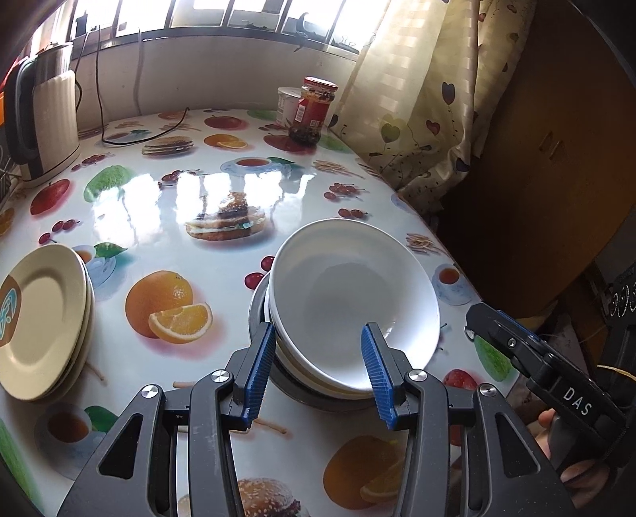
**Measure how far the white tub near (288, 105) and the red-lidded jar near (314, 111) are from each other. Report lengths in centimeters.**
8.7 cm

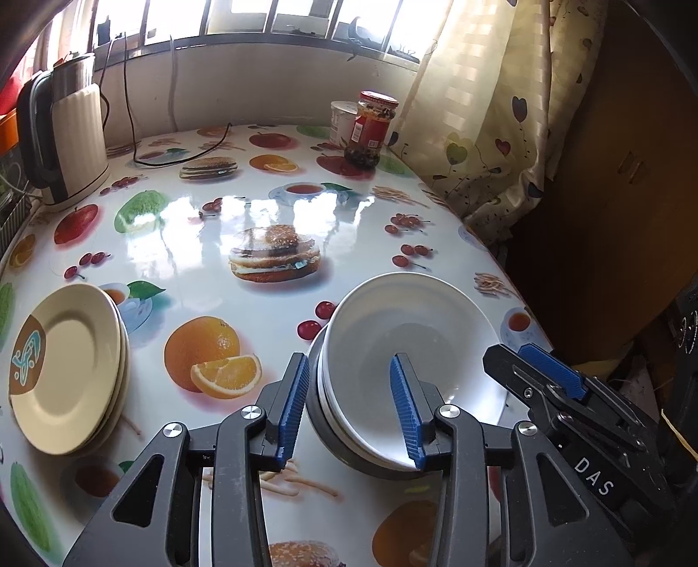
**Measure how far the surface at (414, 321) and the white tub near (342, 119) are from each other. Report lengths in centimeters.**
44.0 cm

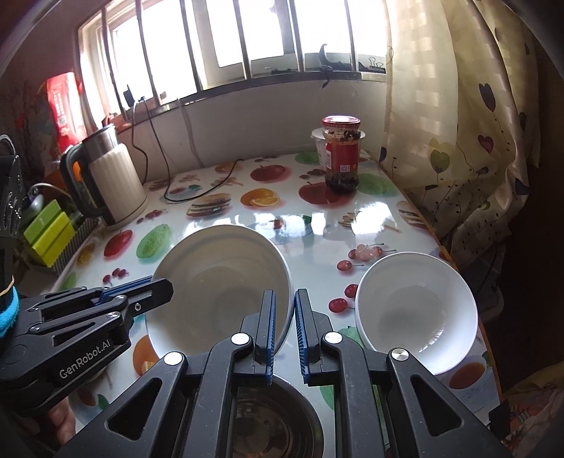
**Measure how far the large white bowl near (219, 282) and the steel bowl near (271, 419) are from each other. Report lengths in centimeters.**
12.8 cm

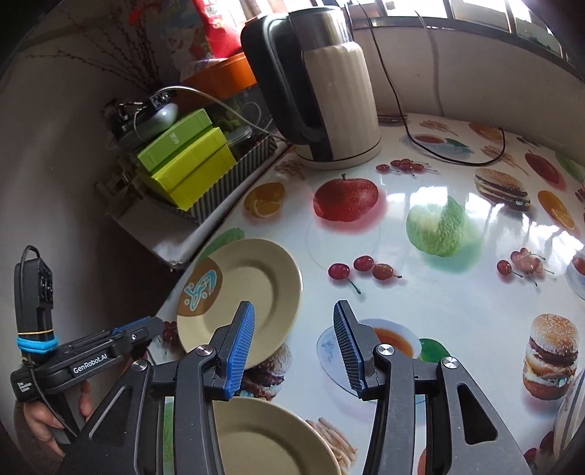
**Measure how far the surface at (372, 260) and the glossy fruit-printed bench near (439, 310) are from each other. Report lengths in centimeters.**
8.1 cm

